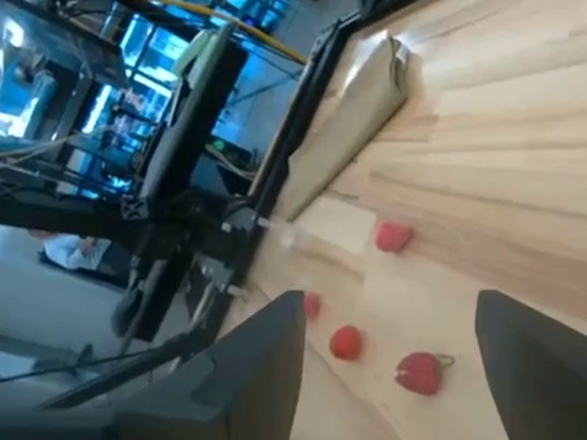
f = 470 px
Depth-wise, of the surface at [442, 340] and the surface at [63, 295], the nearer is the surface at [442, 340].
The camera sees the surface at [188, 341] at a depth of 72.3 cm.
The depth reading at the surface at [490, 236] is 28.2 cm.
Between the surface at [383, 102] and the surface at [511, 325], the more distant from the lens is the surface at [383, 102].
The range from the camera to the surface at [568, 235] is 23.1 cm.
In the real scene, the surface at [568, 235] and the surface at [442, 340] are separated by 10.1 cm, point to point.
